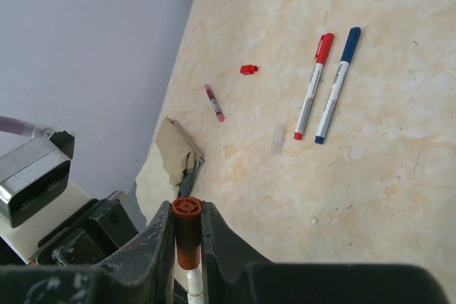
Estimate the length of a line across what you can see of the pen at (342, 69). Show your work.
Actual size ≈ 14.1 cm
Opposite edges: (318, 143), (356, 27)
Size in the image = √((356 - 318)² + (143 - 27)²) = 122 px
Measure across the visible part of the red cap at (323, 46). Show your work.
Actual size ≈ 4.0 cm
Opposite edges: (318, 63), (328, 33)
Size in the image = √((328 - 318)² + (63 - 33)²) = 32 px
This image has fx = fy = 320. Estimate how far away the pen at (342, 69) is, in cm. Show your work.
Depth = focal length · actual size / size in the image = 320 · 14.1 / 122 = 37.0 cm
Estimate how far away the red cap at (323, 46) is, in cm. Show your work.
Depth = focal length · actual size / size in the image = 320 · 4.0 / 32 = 40.0 cm
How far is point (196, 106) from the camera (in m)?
0.64
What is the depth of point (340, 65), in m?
0.36
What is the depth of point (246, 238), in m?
0.43
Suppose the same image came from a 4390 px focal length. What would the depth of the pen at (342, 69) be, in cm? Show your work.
Depth = focal length · actual size / size in the image = 4390 · 14.1 / 122 = 507.4 cm
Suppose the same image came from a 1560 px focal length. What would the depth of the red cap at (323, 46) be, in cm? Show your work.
Depth = focal length · actual size / size in the image = 1560 · 4.0 / 32 = 195.0 cm
